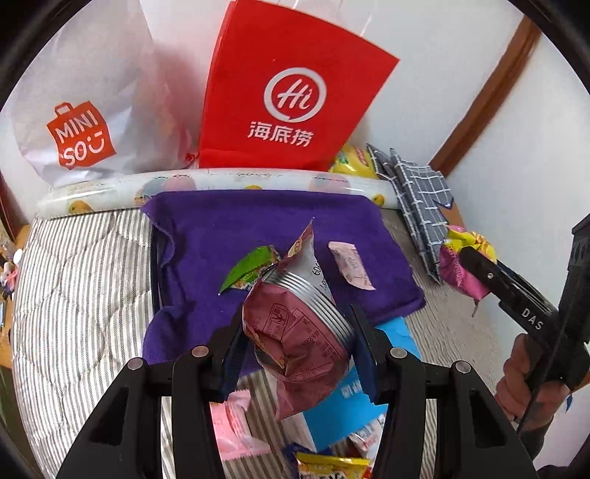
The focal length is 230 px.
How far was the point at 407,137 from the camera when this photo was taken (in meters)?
0.517

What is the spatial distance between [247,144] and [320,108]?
117mm

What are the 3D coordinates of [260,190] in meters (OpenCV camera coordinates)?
(-0.053, -0.081, 0.295)

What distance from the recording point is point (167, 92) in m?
0.211

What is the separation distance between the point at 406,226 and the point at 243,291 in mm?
379

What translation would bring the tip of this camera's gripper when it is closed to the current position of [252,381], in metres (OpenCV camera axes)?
(-0.046, 0.093, 0.063)

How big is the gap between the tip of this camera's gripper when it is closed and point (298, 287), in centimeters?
4.5

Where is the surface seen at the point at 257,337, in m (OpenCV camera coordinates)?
(-0.017, 0.035, 0.087)

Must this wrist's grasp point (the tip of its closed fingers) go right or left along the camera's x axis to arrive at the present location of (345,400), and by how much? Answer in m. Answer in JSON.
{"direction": "right", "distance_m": 0.039}

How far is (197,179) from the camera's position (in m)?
0.253

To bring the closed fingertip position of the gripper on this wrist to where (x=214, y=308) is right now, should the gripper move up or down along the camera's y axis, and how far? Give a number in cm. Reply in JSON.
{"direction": "down", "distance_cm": 2.4}

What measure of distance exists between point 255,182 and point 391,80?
1.230ft

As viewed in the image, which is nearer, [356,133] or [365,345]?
[365,345]

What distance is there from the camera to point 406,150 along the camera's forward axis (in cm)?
55.9

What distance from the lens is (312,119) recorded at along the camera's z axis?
287mm

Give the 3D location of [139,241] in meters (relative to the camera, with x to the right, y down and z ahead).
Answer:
(-0.195, -0.012, 0.227)

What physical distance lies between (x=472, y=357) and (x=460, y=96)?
0.653 meters

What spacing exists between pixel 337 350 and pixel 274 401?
155 millimetres

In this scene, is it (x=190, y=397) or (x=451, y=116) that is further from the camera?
(x=451, y=116)

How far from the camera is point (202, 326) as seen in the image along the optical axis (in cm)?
20.3

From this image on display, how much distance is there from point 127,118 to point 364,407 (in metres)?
0.372

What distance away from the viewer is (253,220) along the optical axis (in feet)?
0.987

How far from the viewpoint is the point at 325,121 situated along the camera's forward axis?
296mm

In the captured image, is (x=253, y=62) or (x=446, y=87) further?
(x=446, y=87)

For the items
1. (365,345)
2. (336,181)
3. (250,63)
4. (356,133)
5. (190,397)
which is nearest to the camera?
(190,397)

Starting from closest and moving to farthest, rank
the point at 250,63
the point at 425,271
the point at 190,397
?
1. the point at 190,397
2. the point at 250,63
3. the point at 425,271

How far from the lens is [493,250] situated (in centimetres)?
15.3
